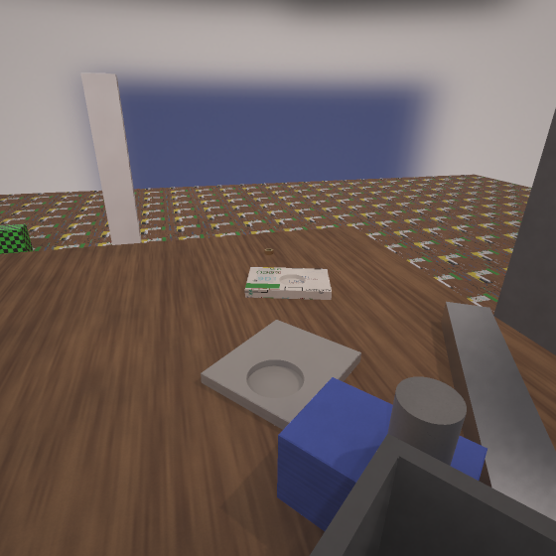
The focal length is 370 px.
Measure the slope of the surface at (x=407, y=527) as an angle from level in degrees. 90 deg
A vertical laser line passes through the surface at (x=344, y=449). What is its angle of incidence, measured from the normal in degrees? 0 deg
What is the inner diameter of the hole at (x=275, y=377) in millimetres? 38 mm
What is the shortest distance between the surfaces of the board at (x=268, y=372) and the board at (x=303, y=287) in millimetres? 52 mm
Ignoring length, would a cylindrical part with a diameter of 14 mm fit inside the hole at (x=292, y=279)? yes
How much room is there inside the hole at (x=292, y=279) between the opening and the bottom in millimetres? 5 mm
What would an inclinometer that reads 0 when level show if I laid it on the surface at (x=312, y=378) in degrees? 0 deg
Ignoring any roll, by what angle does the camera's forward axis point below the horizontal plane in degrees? 25 deg
